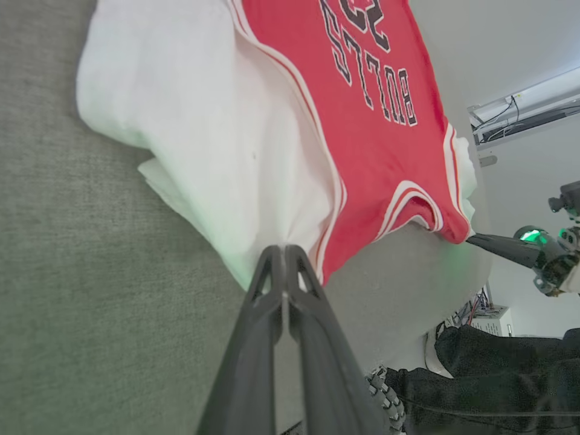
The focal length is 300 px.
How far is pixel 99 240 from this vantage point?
0.370 ft

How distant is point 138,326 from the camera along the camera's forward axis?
12.0cm

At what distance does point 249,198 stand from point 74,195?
6.6 cm

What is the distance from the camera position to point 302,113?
163mm

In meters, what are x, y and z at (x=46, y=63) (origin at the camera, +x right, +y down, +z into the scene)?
(-0.093, -0.059, 0.107)

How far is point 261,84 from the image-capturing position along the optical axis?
5.96 inches

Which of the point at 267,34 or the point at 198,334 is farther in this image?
the point at 267,34

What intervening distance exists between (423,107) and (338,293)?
282 millimetres

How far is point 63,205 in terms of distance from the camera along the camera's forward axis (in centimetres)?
10.6

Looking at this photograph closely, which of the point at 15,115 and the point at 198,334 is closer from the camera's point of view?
the point at 15,115

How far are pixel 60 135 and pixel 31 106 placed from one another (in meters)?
0.013

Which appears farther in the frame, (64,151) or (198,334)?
(198,334)

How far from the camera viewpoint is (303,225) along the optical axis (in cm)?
14.0

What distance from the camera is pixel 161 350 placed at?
126 millimetres

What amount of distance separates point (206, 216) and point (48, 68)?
83mm

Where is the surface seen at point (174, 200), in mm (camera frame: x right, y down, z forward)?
(-51, -7, 129)

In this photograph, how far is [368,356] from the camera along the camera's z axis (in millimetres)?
218

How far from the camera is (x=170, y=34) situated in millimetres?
120

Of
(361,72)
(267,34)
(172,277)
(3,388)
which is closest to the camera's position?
(3,388)

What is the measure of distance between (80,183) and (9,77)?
0.144 feet

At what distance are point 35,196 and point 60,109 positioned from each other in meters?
0.035

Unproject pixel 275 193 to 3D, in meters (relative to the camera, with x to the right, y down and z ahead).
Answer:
(-0.007, -0.011, 0.132)

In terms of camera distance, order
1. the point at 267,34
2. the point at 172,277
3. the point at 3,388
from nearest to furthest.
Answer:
the point at 3,388, the point at 172,277, the point at 267,34
